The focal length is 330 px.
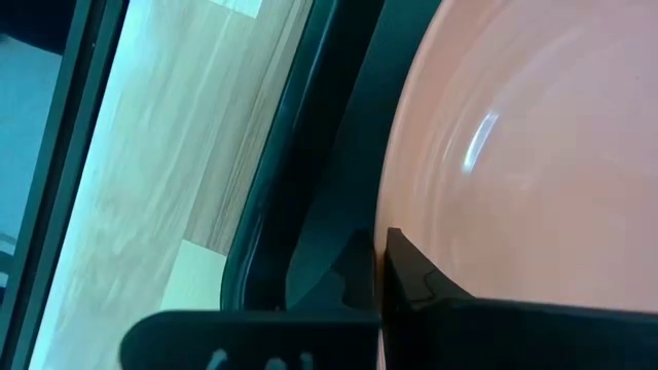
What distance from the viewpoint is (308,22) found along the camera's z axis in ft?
0.43

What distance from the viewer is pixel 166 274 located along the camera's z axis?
6.27 inches

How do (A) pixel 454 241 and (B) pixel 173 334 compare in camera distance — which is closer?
(B) pixel 173 334

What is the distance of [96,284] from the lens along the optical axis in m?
0.17

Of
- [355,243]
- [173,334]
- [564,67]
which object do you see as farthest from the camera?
[564,67]

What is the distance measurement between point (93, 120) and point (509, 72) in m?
0.18

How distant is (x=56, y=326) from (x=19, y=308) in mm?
23

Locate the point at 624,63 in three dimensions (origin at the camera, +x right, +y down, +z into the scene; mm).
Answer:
(105, -44, 118)

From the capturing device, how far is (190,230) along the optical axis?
154mm

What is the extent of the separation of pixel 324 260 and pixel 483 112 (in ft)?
0.28

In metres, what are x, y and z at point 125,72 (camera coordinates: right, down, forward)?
(-0.092, -0.051, 0.148)

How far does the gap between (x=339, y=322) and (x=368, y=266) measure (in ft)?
0.14

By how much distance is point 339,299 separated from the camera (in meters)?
0.06

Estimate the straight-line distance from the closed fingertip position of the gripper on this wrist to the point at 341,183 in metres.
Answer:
0.04

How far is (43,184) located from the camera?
160 mm

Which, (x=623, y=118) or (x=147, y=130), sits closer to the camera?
(x=623, y=118)

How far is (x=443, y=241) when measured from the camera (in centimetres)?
12.6

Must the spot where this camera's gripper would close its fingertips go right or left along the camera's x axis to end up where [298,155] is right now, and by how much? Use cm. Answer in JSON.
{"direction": "left", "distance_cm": 2.4}

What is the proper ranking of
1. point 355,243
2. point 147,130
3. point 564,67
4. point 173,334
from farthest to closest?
point 147,130
point 564,67
point 355,243
point 173,334

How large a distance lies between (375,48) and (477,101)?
4.4 cm

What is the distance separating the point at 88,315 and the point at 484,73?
213mm

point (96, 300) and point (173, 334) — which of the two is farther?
point (96, 300)

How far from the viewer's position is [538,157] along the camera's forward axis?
125mm

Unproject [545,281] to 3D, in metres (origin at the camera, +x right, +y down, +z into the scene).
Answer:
(0.085, 0.037, 0.131)

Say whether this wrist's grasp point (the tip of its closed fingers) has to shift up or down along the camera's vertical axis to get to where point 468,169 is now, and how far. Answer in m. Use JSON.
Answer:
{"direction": "up", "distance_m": 0.025}

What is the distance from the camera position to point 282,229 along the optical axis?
0.462 feet

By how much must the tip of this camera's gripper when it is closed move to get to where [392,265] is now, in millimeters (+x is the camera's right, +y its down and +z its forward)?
(3, 0, -32)
